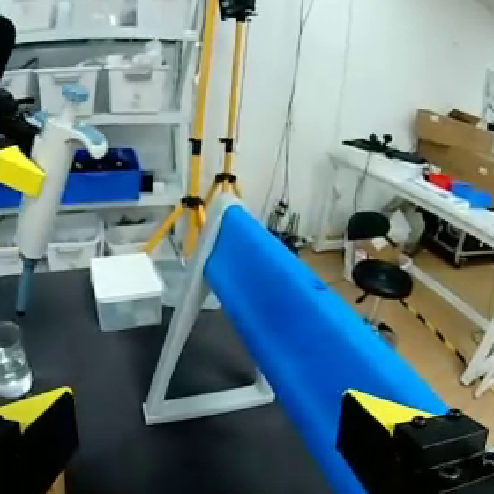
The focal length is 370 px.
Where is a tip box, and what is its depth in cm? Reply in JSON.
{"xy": [127, 288], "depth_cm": 56.0}
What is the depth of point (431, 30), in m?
2.392
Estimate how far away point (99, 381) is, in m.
0.466
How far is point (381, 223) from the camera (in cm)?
173.8
